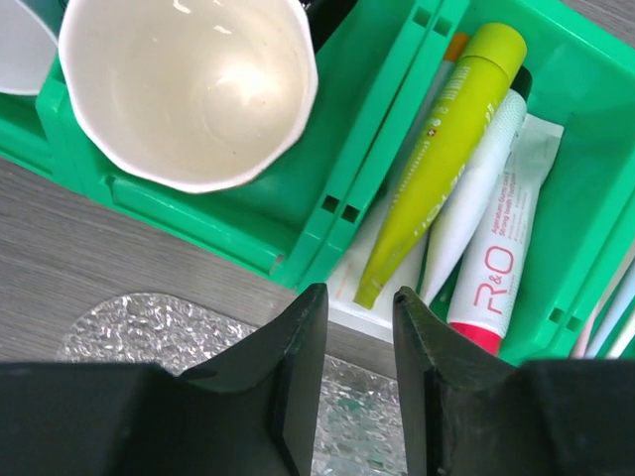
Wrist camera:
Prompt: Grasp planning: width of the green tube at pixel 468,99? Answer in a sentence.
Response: Measured across, the green tube at pixel 468,99 comes to 2.4 centimetres.

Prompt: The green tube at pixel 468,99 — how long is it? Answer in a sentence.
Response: Based on the photo, the length of the green tube at pixel 468,99 is estimated at 14.7 centimetres.

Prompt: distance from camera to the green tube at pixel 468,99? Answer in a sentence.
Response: The green tube at pixel 468,99 has a depth from the camera of 19.4 centimetres.

